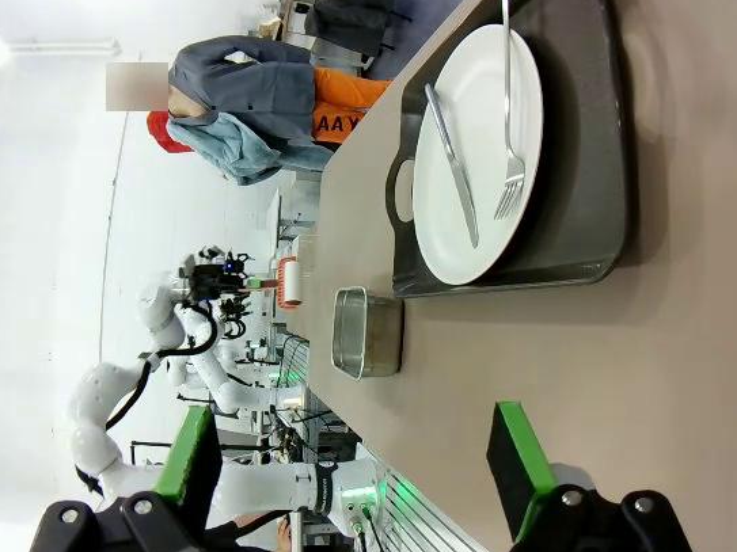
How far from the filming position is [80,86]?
3.947 m

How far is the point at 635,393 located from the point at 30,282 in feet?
15.735

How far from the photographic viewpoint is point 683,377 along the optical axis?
0.769 ft

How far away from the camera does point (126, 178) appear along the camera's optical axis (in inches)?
162.84

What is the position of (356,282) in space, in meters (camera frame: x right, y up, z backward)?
(-0.022, -0.012, -0.895)

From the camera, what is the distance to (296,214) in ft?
14.759

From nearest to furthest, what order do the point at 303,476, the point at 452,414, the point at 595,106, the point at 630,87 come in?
the point at 630,87 < the point at 595,106 < the point at 452,414 < the point at 303,476

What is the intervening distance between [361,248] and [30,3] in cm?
462.6

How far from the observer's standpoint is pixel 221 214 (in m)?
4.468

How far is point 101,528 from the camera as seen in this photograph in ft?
0.277

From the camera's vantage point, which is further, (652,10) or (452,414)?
(452,414)

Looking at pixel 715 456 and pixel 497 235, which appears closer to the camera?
pixel 715 456

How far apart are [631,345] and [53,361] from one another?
4.768 meters

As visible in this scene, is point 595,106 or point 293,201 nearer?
point 595,106

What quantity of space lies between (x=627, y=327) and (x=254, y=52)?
2.016m

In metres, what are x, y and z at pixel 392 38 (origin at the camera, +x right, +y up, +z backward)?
(0.181, 1.750, -3.352)

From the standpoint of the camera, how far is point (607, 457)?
282 millimetres

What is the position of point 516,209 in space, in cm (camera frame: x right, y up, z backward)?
(11.7, 5.3, -37.9)

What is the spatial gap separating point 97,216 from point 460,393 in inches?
174.61

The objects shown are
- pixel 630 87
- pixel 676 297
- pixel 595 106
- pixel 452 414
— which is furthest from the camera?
pixel 452 414

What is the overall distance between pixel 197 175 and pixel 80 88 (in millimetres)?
1511

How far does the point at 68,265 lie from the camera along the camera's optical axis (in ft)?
12.894

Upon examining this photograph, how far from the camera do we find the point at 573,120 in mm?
342
